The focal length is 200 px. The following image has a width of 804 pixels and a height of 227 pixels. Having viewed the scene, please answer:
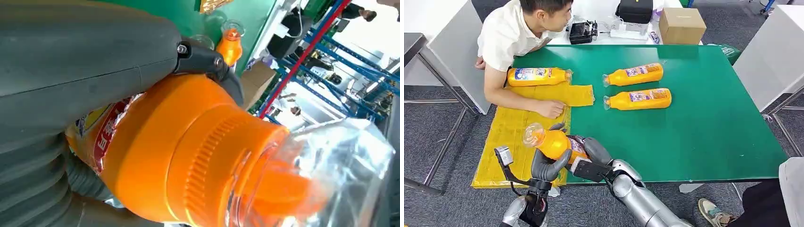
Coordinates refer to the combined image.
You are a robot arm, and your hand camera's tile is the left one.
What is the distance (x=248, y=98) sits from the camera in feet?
3.195

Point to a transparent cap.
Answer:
(325, 174)

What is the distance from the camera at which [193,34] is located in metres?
0.452
